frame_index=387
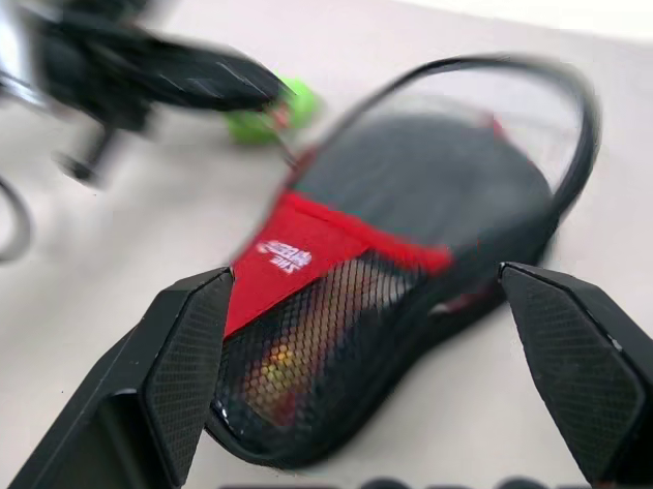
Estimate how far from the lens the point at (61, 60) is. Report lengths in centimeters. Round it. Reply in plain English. In this image, the depth of the point at (61, 60) is roughly 20 centimeters.
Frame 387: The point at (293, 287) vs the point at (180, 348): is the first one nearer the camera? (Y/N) N
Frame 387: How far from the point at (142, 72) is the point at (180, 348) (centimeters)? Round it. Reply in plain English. Measured point to point, the point at (180, 348) and the point at (142, 72) are 19 centimeters apart.
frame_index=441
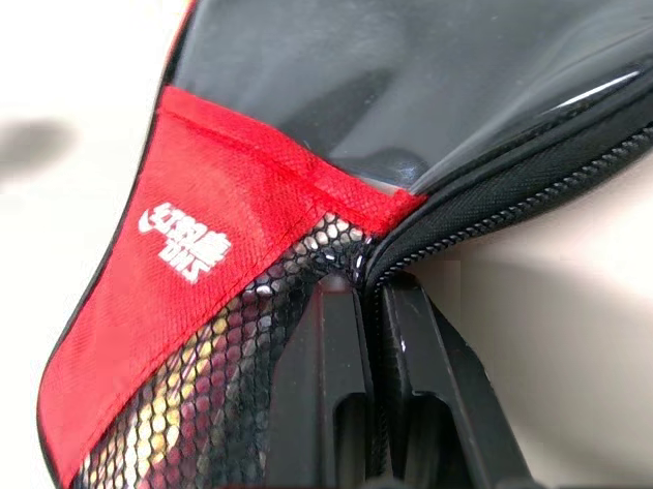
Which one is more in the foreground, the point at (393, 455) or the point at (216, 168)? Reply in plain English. In the comparison between the point at (393, 455) and the point at (216, 168), the closer to the camera is the point at (393, 455).
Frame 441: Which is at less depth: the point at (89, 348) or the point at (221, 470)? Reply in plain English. For the point at (89, 348) versus the point at (221, 470), closer to the camera is the point at (221, 470).
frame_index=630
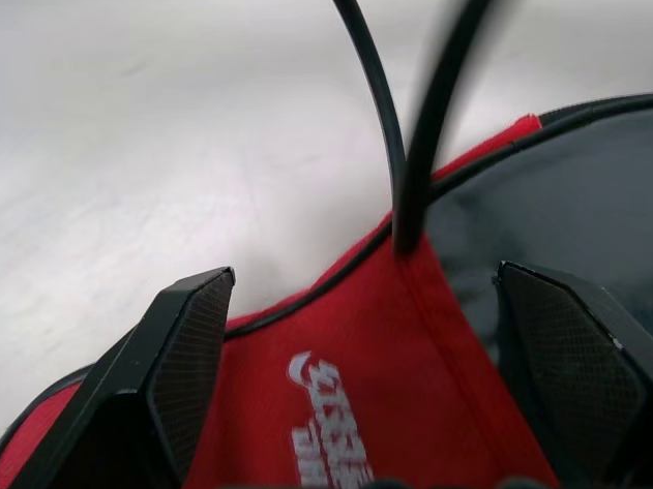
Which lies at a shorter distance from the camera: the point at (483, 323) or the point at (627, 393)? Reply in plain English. In the depth comparison of the point at (483, 323) and the point at (627, 393), the closer one is the point at (627, 393).
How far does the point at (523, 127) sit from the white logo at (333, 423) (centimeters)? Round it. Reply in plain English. distance from the white logo at (333, 423) to the point at (523, 127) is roughly 10 centimeters
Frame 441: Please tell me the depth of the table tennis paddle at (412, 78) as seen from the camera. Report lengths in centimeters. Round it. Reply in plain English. From the look of it, the table tennis paddle at (412, 78) is 11 centimeters from the camera.
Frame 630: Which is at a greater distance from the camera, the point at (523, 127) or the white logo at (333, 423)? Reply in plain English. Ranking the point at (523, 127) and the white logo at (333, 423) by depth, the farther comes out as the point at (523, 127).
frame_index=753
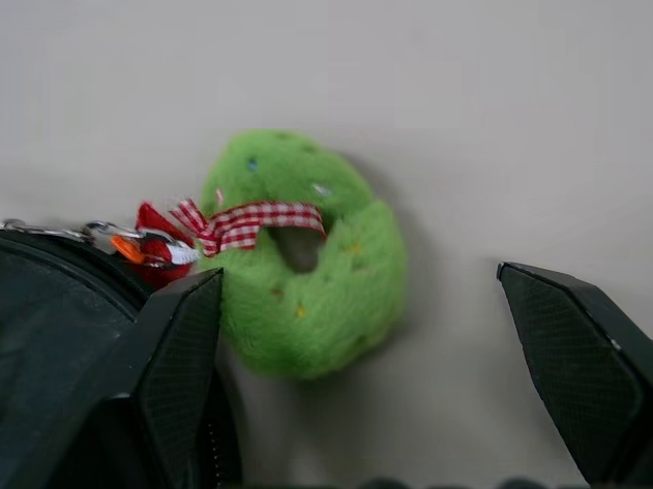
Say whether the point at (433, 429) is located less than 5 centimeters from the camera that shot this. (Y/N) N
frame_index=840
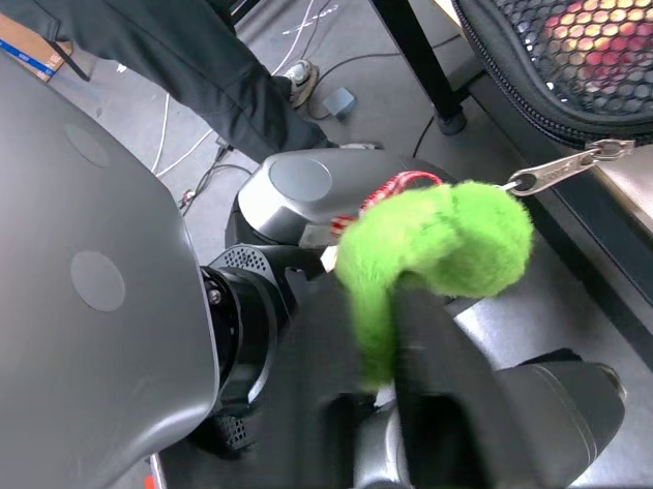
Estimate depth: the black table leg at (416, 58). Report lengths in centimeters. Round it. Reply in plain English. In camera coordinates, the black table leg at (416, 58) has a depth of 80 centimeters.
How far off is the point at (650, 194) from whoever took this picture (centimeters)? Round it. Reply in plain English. Seen from the camera, the point at (650, 194) lies at a depth of 18 centimeters.
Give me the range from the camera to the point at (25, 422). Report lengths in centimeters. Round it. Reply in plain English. The range from the camera to the point at (25, 422) is 13 centimeters.
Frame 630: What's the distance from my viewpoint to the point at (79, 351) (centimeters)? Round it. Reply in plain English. In camera coordinates, the point at (79, 351) has a depth of 13 centimeters.
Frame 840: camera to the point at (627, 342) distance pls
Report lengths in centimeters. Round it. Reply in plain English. The estimated depth of the point at (627, 342) from the camera is 73 centimeters.
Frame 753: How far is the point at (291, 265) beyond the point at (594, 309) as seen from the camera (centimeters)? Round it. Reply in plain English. The camera's distance to the point at (291, 265) is greater than its distance to the point at (594, 309) by 4 centimeters.
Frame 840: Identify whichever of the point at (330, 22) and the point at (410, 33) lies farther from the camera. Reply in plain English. Of the point at (330, 22) and the point at (410, 33), the more distant from the viewpoint is the point at (330, 22).
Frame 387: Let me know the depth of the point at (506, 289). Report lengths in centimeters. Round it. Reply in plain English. The range from the camera to the point at (506, 289) is 10 centimeters.
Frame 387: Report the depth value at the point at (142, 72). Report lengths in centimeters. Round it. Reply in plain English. The estimated depth of the point at (142, 72) from the camera is 21 centimeters.
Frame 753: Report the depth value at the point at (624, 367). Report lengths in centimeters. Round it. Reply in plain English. The camera is separated from the point at (624, 367) by 6 centimeters.
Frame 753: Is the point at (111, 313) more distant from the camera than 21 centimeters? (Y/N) N
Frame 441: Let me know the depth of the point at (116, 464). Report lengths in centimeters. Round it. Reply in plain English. Measured from the camera, the point at (116, 464) is 10 centimeters away.
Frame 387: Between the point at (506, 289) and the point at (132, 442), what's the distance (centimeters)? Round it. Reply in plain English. The estimated distance from the point at (132, 442) to the point at (506, 289) is 9 centimeters.
